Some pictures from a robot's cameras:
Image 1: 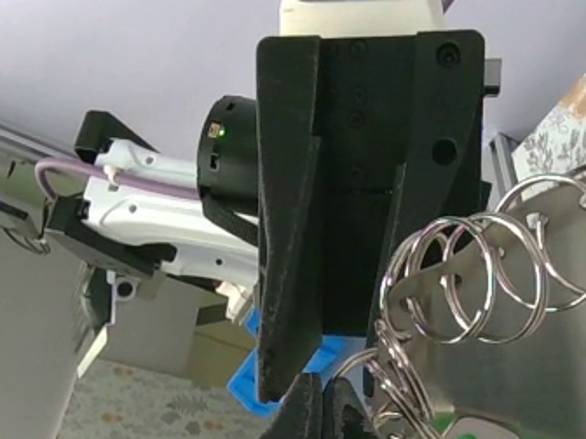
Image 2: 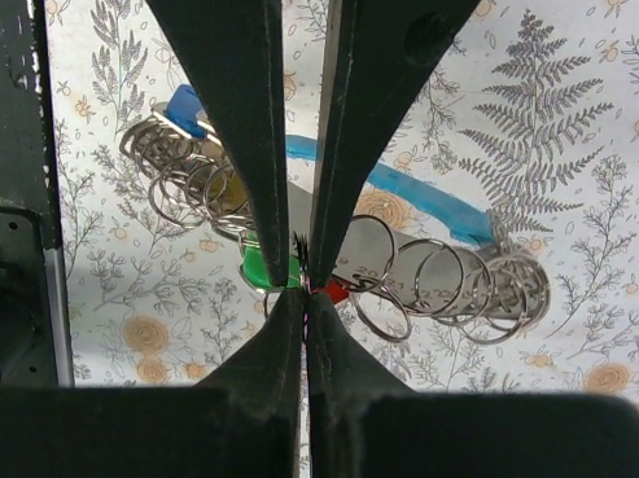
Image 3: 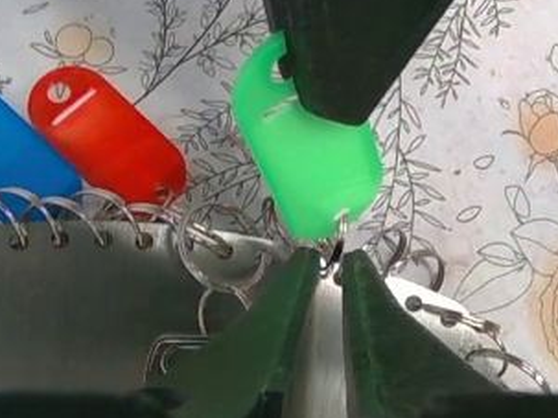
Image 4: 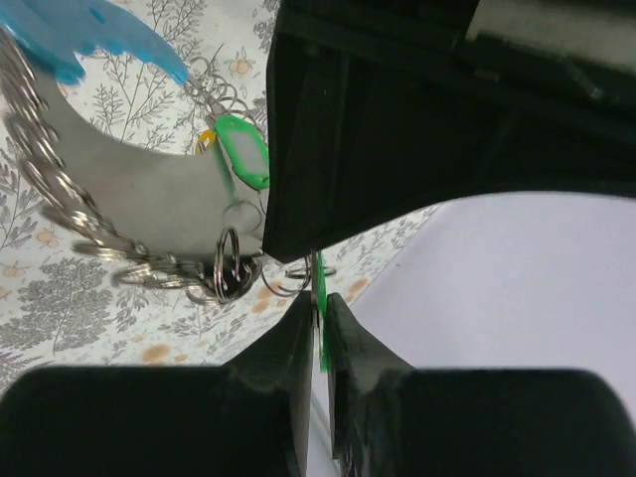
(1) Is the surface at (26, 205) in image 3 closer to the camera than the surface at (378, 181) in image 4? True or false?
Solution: false
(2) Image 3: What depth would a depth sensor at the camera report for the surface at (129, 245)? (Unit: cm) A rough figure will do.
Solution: ~17 cm
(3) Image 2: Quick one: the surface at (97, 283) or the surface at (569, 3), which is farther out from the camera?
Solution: the surface at (97, 283)
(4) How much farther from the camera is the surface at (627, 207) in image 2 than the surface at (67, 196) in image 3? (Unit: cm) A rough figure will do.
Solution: 19 cm
